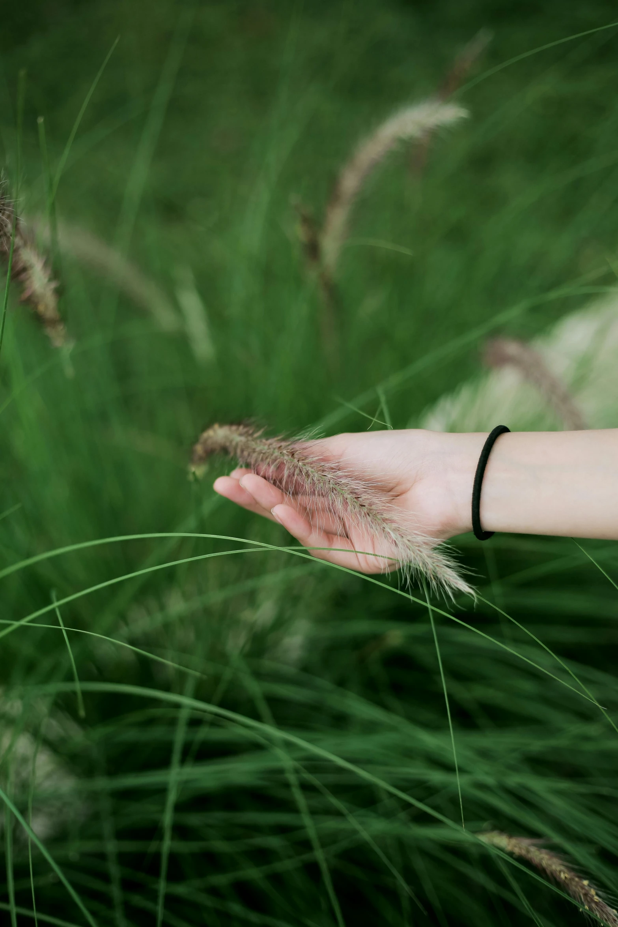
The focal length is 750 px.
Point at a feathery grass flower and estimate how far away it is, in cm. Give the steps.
Pixel: (330, 497)
Endpoints: (210, 427), (469, 586)
Size in pixels = sqrt((469 - 210)^2 + (586 - 427)^2) = 304 px
True size ≈ 13.6 cm
Distance = focal length * true size / size in pixels = 750 * 13.6 / 304 = 33.6 cm
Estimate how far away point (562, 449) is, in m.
0.403
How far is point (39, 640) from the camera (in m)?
0.503
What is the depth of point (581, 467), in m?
0.396
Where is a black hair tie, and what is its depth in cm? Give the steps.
Pixel: (480, 481)
Endpoints: (475, 536), (497, 425)
Size in pixels = sqrt((497 - 475)^2 + (536 - 425)^2) = 113 px
True size ≈ 6.2 cm
Distance = focal length * true size / size in pixels = 750 * 6.2 / 113 = 41.2 cm
